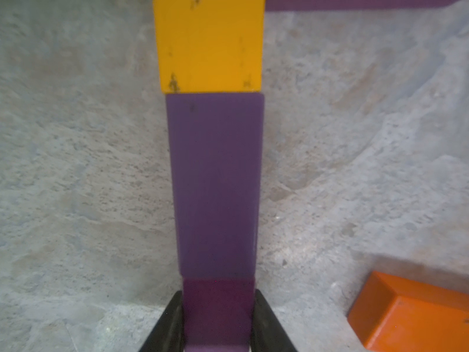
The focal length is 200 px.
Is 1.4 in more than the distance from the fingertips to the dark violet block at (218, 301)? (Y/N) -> Y.
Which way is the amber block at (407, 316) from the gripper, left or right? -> The lateral correction needed for the amber block at (407, 316) is to the right.
